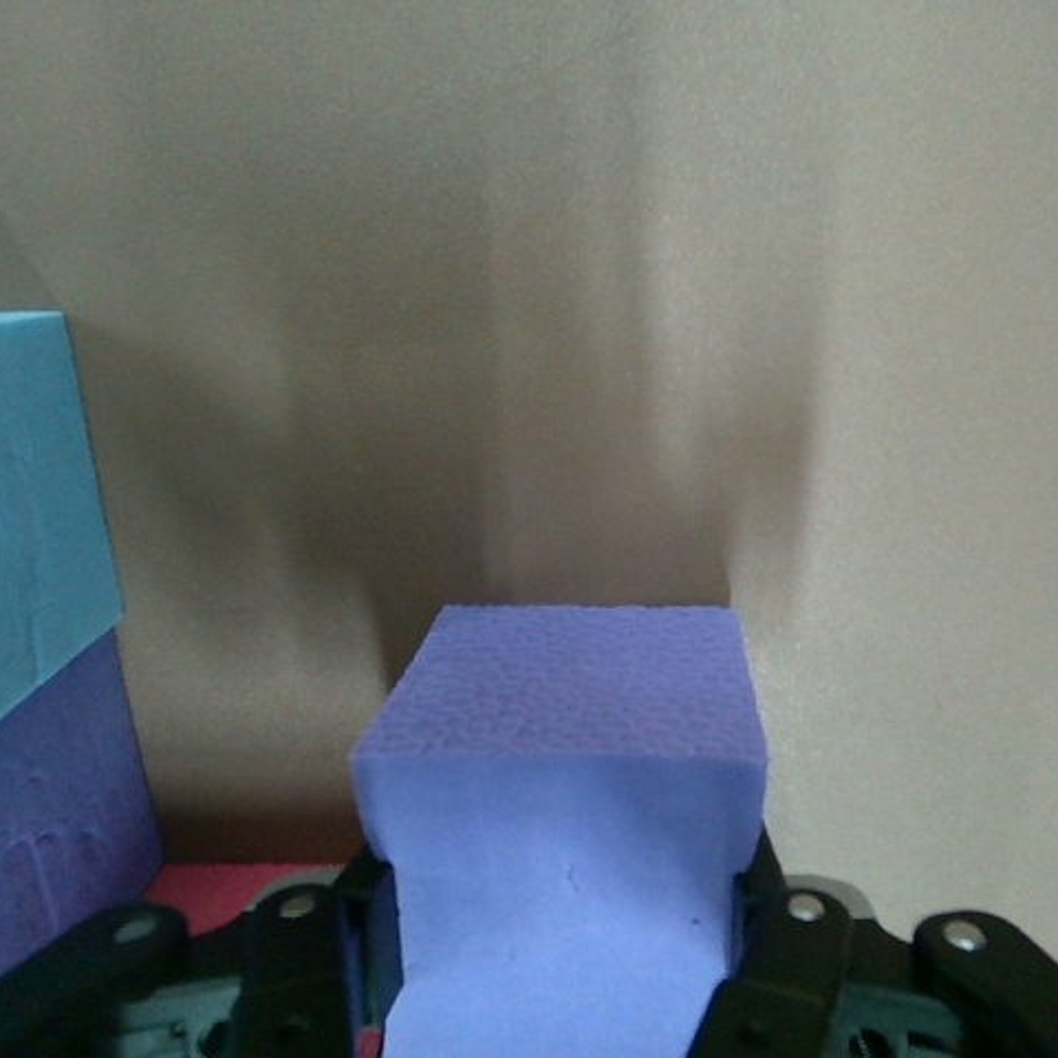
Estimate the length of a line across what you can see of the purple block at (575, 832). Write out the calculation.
Real span ≈ 5.6 cm
Edges: (366, 832), (759, 832)
Span in the image = 759 - 366 = 393 px
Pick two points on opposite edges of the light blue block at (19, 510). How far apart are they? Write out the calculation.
Real span ≈ 6.3 cm
Edges: (19, 314), (19, 702)
Span in the image = 702 - 314 = 388 px
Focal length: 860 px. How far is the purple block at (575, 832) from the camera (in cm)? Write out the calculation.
Depth = focal length · real span / span in the image = 860 · 5.6 / 393 = 12.3 cm
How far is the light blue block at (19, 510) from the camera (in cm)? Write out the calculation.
Depth = focal length · real span / span in the image = 860 · 6.3 / 388 = 14.0 cm
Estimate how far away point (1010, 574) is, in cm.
17.7
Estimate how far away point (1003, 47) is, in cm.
14.4
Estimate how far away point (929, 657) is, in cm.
18.2
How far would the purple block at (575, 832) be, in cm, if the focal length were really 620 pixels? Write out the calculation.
Depth = focal length · real span / span in the image = 620 · 5.6 / 393 = 8.8 cm
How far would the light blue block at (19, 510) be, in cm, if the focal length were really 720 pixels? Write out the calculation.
Depth = focal length · real span / span in the image = 720 · 6.3 / 388 = 11.7 cm
